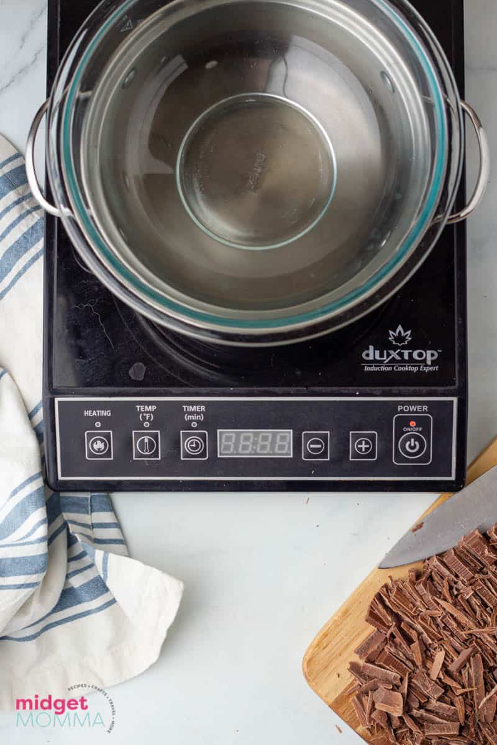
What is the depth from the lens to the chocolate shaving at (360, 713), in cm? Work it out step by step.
Edges: (355, 695), (367, 727)
True span parallel to the image plane ≈ 3.2 cm
Span in the image = √((367 - 355)² + (727 - 695)²) = 34 px
Focal length ≈ 650 px
Depth = focal length · true span / span in the image = 650 · 3.2 / 34 = 61.2 cm
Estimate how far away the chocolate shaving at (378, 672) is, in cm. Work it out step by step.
Edges: (361, 668), (400, 681)
True span parallel to the image plane ≈ 3.9 cm
Span in the image = √((400 - 361)² + (681 - 668)²) = 41 px
Depth = focal length · true span / span in the image = 650 · 3.9 / 41 = 61.8 cm
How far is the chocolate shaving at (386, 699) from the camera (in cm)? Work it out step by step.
Edges: (379, 687), (401, 716)
True span parallel to the image plane ≈ 3.4 cm
Span in the image = √((401 - 379)² + (716 - 687)²) = 36 px
Depth = focal length · true span / span in the image = 650 · 3.4 / 36 = 61.4 cm
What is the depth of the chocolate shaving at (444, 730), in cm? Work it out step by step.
Edges: (423, 729), (459, 729)
True span parallel to the image plane ≈ 3.3 cm
Span in the image = 459 - 423 = 36 px
Depth = focal length · true span / span in the image = 650 · 3.3 / 36 = 59.6 cm
